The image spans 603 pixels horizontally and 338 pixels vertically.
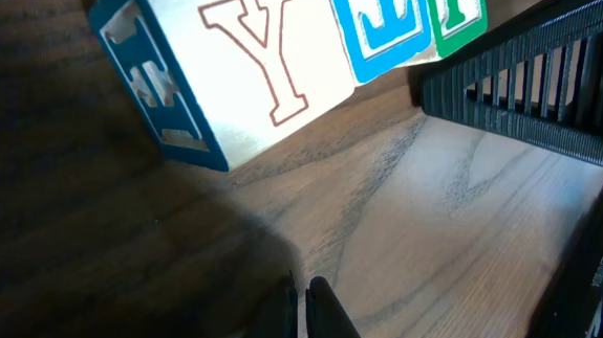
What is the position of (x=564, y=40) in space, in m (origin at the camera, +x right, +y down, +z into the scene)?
(0.077, -0.038, 0.099)

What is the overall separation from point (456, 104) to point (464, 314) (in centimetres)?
11.7

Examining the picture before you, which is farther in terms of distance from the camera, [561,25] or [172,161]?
[561,25]

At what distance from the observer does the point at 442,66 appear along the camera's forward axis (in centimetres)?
11.9

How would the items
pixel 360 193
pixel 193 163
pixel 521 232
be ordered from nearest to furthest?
pixel 193 163 → pixel 360 193 → pixel 521 232

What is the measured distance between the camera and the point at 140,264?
0.234ft

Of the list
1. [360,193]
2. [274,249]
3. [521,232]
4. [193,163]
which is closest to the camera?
[193,163]

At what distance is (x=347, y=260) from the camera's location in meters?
0.113

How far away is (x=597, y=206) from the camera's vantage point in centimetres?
35.9

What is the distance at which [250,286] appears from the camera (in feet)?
0.293

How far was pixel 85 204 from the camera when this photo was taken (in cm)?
6.4

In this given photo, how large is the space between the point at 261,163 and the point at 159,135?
0.029m

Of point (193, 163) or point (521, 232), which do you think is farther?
point (521, 232)

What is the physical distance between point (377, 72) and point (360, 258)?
0.071 meters

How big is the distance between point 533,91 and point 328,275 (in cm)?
9.5

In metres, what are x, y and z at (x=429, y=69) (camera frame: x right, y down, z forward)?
(0.046, -0.036, 0.123)

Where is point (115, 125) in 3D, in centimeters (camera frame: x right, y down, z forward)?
(-3.6, -0.9, 6.7)

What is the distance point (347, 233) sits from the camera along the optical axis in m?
0.112

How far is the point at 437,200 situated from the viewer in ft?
0.483

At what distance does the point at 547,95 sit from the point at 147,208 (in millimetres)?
124

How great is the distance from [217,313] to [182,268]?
1.6 centimetres

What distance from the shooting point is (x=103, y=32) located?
0.058 m

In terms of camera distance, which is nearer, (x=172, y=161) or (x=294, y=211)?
(x=172, y=161)
